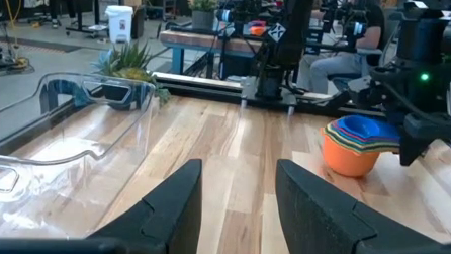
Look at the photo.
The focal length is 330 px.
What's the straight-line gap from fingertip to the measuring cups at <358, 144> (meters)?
0.405
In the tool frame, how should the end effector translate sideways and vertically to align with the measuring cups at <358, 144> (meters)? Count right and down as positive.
[0.194, 0.138]
